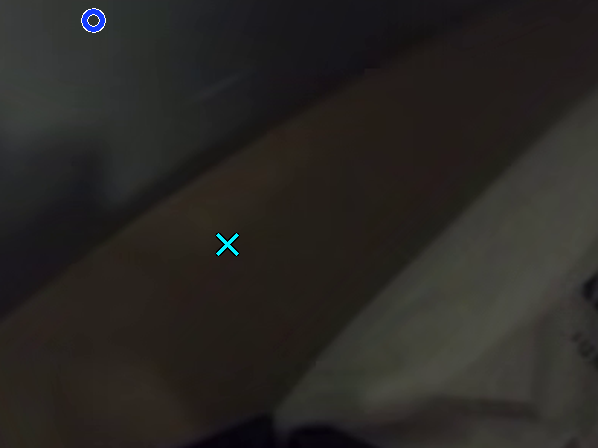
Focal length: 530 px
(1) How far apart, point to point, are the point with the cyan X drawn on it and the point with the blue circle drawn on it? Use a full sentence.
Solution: distance from the point with the cyan X drawn on it to the point with the blue circle drawn on it is roughly 7.5 in
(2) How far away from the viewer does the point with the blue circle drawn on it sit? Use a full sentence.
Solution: The range from the camera to the point with the blue circle drawn on it is 12.3 in.
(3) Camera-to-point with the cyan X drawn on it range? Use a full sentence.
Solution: Looking through the camera, the point with the cyan X drawn on it is about 9.7 in away.
